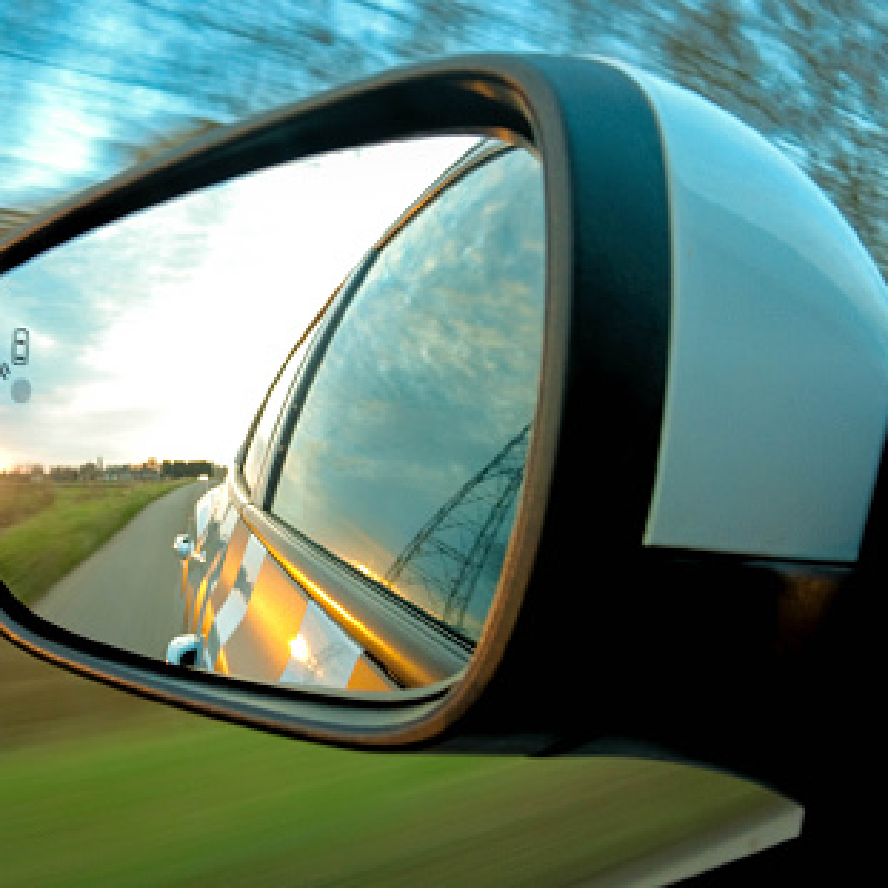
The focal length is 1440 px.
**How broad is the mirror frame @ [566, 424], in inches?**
It measures about 7.3 in.

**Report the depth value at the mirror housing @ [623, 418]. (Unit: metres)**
0.339 m from the camera.

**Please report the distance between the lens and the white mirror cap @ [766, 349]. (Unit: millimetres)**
364 mm from the camera.

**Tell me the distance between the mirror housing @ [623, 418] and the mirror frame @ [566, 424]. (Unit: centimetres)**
About 1.5 cm, straight-line.

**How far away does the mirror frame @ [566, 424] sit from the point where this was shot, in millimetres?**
335 mm.

